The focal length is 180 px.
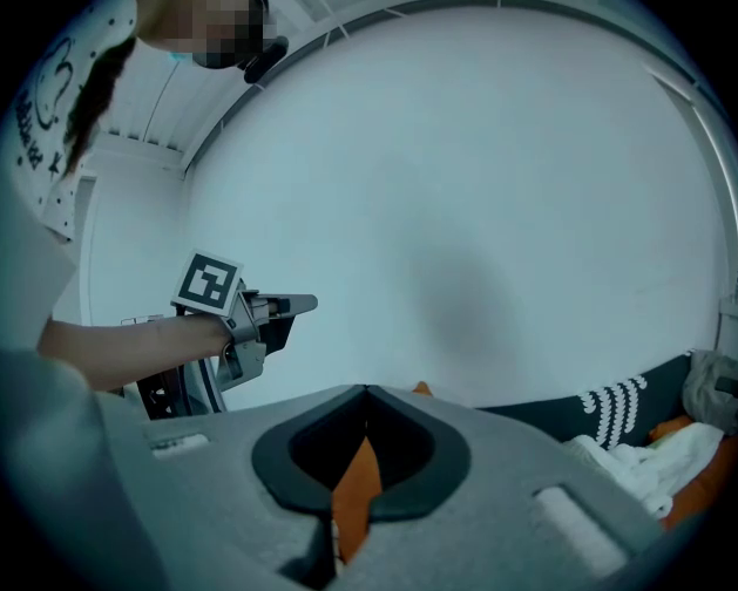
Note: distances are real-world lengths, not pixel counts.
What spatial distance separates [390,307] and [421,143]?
0.51 meters

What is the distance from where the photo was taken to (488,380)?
1.326 feet

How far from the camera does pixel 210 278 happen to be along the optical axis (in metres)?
0.15

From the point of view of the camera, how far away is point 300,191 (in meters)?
0.60

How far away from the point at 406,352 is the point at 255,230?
2.697 feet

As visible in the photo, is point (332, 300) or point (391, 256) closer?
point (391, 256)

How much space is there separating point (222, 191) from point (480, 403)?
1.68 m

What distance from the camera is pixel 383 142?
46.8 cm

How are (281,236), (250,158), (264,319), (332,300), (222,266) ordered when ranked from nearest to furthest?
(222,266), (264,319), (332,300), (281,236), (250,158)

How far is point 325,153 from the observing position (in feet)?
1.80

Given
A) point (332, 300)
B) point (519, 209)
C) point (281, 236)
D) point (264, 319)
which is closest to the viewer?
point (264, 319)

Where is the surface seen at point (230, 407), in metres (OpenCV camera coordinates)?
(-1.038, 0.840, 0.989)

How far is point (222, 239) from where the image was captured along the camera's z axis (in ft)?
2.80

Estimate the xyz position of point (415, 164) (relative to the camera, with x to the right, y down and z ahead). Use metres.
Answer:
(0.137, -0.382, 0.440)

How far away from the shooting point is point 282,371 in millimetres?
700

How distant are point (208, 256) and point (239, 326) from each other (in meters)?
0.09

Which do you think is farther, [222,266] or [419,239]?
[419,239]

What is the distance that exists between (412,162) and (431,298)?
0.40 metres

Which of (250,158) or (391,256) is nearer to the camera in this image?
(391,256)

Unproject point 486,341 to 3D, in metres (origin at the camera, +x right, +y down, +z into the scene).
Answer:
(0.306, 0.121, 0.406)

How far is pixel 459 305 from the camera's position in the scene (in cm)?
43.0

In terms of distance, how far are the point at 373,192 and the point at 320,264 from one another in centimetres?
28.6

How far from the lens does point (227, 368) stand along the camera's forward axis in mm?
172
